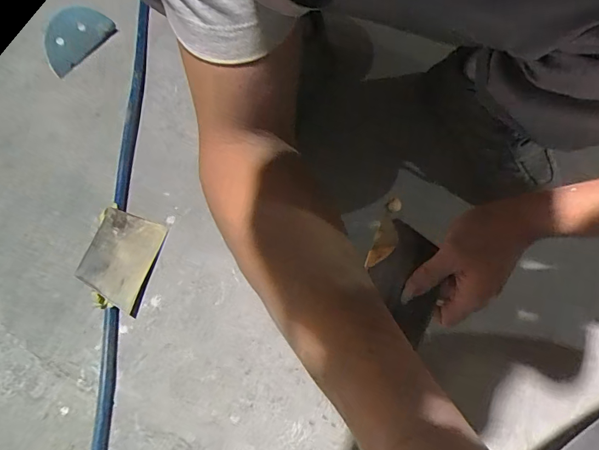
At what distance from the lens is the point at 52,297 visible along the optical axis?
487mm

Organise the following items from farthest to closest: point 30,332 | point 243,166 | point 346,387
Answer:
point 30,332
point 243,166
point 346,387

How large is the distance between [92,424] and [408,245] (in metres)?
0.378

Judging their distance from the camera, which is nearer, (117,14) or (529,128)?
(529,128)

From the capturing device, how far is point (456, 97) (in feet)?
1.870

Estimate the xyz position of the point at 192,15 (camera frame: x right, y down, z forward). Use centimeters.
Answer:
(-6.2, -12.1, 24.3)

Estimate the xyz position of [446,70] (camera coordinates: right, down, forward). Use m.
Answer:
(0.204, -0.214, 0.580)

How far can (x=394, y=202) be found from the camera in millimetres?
565

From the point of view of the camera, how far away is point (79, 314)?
49.1cm

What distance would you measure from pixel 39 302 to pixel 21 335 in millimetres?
40

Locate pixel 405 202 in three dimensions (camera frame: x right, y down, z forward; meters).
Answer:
(0.144, -0.030, 0.566)

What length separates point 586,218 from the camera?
0.327 m

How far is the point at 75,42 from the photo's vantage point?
649mm

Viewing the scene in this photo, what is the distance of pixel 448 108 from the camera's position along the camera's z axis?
0.575 m

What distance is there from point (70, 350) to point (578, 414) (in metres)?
0.572

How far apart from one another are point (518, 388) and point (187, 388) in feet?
1.234

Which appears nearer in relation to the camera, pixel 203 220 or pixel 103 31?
pixel 203 220

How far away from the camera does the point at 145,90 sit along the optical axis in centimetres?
63.8

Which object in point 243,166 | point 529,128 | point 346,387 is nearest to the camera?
point 346,387

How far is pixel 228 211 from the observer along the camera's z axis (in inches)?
10.87

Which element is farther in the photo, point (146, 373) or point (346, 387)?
point (146, 373)

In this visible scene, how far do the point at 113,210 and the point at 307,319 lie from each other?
0.396 meters

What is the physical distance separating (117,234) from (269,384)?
0.256 m
